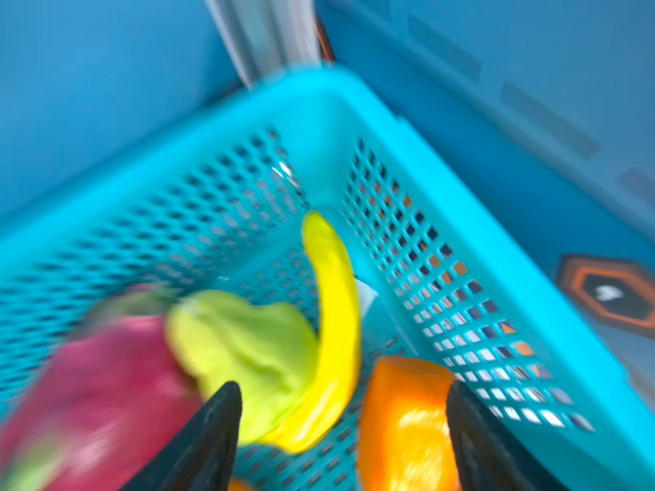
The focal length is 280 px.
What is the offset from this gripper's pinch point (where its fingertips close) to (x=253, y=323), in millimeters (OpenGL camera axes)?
(-46, 7, -64)

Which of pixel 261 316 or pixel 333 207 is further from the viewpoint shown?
pixel 333 207

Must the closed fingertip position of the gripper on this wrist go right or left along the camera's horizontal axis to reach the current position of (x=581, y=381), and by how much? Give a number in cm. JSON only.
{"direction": "right", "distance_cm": 9.3}

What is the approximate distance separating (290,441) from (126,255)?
0.144 metres

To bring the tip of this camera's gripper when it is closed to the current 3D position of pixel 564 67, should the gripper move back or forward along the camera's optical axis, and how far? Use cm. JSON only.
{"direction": "back", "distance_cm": 2.1}

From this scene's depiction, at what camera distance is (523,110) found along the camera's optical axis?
0.091 metres

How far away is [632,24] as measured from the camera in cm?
5.9

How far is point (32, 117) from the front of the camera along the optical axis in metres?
0.142

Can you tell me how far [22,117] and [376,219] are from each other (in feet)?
0.623

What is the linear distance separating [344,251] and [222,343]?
101 millimetres

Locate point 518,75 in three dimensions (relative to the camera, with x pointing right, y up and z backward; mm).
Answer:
(63, 53, -86)

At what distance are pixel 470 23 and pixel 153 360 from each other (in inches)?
7.82

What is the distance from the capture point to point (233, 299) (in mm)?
162

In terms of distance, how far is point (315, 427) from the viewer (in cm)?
16.7

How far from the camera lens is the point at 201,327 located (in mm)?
148

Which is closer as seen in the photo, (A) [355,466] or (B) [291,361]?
(B) [291,361]

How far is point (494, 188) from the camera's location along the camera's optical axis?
12.4cm

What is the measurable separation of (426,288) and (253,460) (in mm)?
158

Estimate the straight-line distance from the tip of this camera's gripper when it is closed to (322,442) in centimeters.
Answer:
12.1

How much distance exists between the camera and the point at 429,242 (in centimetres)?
14.6

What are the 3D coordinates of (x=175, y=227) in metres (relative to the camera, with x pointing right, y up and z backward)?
(-0.095, 0.011, -0.178)

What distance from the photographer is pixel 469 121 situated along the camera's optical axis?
0.367 feet

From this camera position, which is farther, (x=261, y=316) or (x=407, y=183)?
(x=261, y=316)

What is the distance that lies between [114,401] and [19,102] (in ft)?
0.456

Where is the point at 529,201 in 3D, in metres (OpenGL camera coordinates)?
(0.087, 0.018, -0.113)

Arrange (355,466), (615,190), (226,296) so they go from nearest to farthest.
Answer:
1. (615,190)
2. (226,296)
3. (355,466)

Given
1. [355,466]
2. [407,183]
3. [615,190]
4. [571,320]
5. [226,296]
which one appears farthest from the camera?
[355,466]
